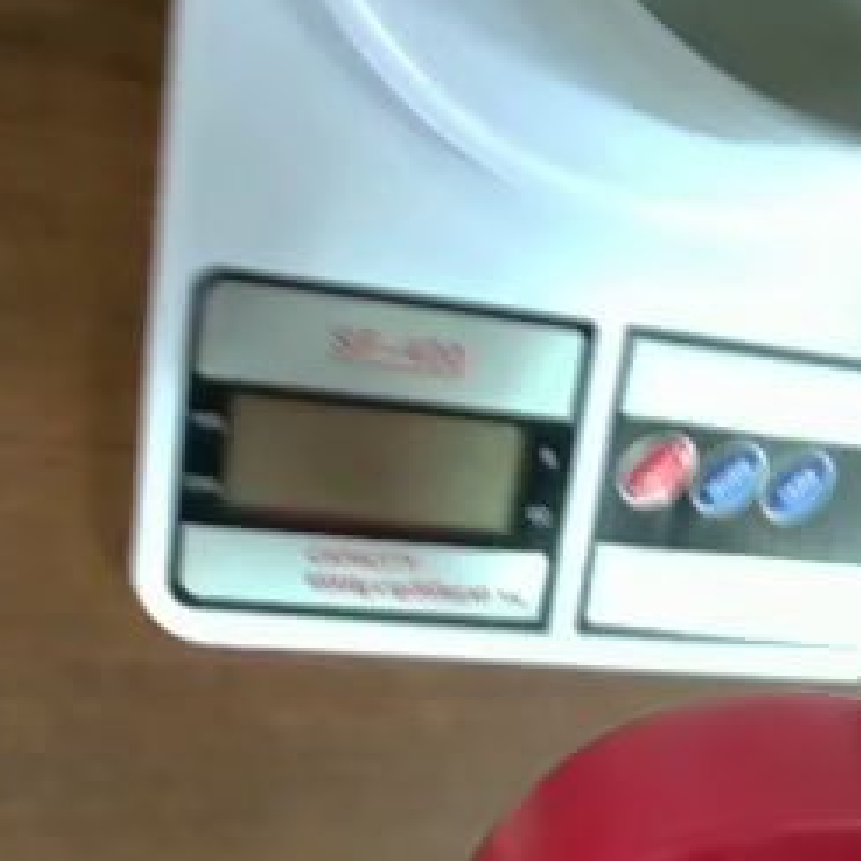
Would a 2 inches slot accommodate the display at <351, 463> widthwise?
Yes

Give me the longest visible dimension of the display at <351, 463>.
2.0 inches

